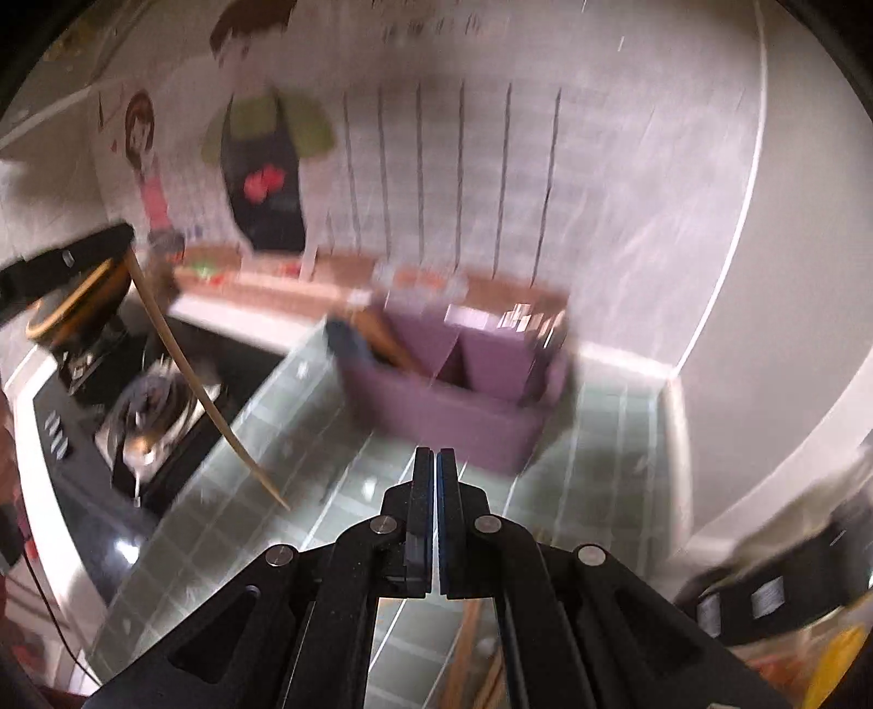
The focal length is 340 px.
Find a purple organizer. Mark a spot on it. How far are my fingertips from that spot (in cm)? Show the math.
Where the fingertips would meet: pixel (438, 462), depth ≈ 12.9 cm
Purple organizer: pixel (495, 387), depth ≈ 31.3 cm
Ahead = object depth - fingertip depth = 31.3 - 12.9 = 18.4 cm
Right of the fingertips ≈ 5.6 cm
Down from the fingertips ≈ -2.0 cm
Distance = √(ahead² + right² + down²) = √(18.4² + 5.6² + (-2.0)²) = 19.3 cm
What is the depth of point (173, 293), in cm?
58.7
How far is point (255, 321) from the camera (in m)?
0.481
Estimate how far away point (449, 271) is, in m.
0.347
